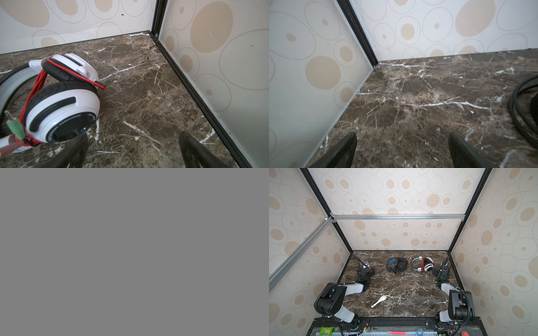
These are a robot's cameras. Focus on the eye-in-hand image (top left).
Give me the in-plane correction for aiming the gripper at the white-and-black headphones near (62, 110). Left by 9.2 cm, up by 0.2 cm
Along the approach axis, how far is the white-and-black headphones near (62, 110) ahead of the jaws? About 3.4 cm
